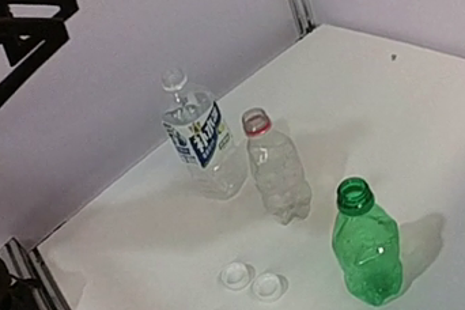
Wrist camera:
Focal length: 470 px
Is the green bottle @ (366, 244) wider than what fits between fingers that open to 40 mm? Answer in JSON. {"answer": true}
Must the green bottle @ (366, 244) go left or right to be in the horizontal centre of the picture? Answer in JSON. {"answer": "left"}
